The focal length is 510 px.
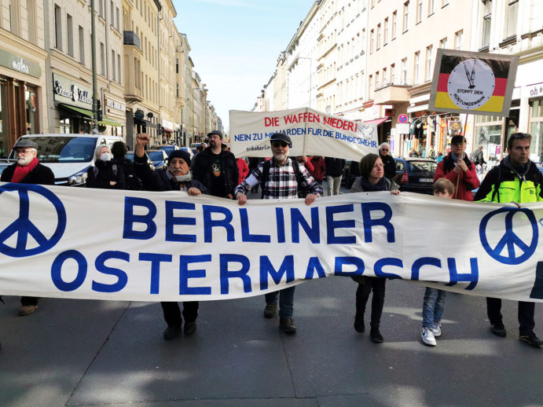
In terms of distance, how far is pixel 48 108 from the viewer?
2277 centimetres

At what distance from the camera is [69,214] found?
4517mm

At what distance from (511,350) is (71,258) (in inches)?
156

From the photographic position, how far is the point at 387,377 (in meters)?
3.91

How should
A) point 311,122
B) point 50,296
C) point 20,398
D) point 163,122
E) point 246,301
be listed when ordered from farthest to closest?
point 163,122 > point 311,122 > point 246,301 > point 50,296 > point 20,398

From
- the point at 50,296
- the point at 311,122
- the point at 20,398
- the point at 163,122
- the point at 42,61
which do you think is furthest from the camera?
the point at 163,122

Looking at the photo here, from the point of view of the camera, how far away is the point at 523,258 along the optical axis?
4.68 m

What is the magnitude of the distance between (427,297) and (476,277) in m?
0.49

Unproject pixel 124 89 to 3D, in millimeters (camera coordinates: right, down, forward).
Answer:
(-11448, -8858, 40036)

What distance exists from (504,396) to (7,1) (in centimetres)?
2091

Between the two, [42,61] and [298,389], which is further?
[42,61]

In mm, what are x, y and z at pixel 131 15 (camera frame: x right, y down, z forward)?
(-11574, -15595, 42520)

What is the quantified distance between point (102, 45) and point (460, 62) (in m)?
30.9

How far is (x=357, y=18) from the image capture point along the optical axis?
48.0m

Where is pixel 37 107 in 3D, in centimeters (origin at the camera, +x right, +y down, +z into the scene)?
(-997, -410, 2199)

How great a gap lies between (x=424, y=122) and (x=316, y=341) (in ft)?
92.2

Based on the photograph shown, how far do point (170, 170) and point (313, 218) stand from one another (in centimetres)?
152

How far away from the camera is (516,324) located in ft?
17.2

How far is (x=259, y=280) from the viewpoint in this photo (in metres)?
4.61

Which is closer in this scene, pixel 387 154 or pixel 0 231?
pixel 0 231

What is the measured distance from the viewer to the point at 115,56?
36.5 m

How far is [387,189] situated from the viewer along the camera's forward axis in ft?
16.4

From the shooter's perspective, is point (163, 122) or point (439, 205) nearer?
point (439, 205)
